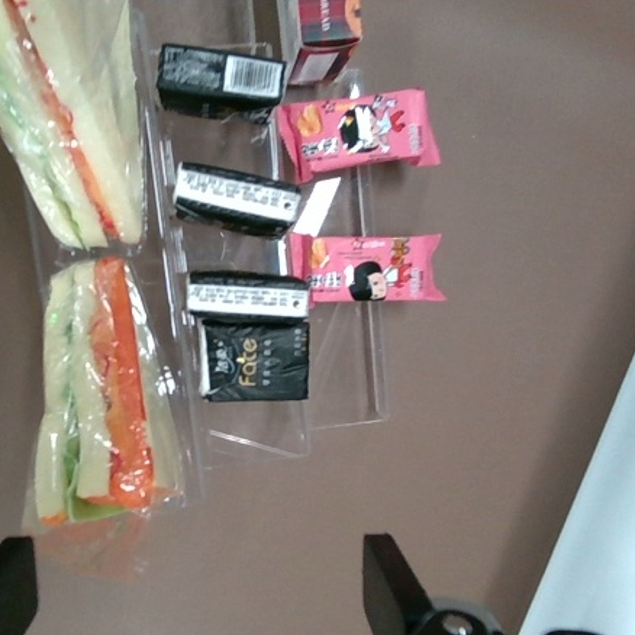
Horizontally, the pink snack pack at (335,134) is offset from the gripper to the right.
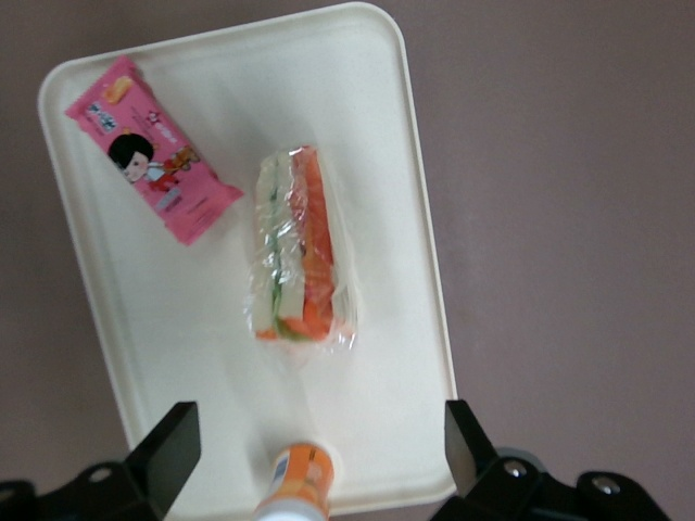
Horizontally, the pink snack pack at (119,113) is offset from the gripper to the left.
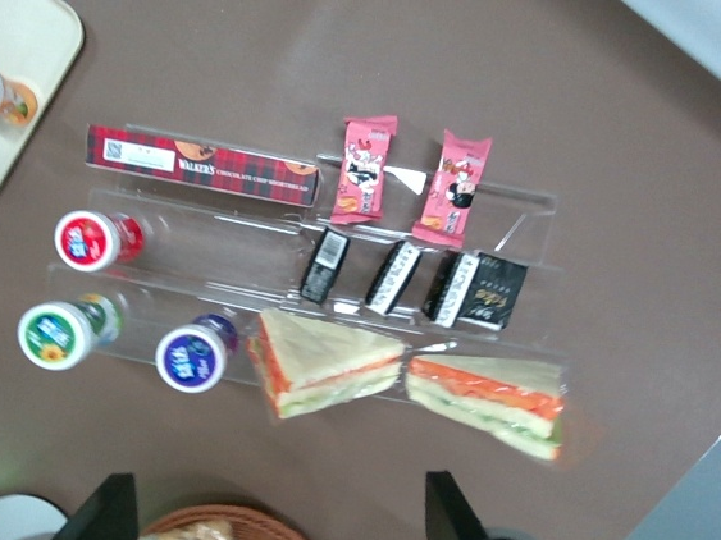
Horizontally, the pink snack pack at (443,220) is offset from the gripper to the right.
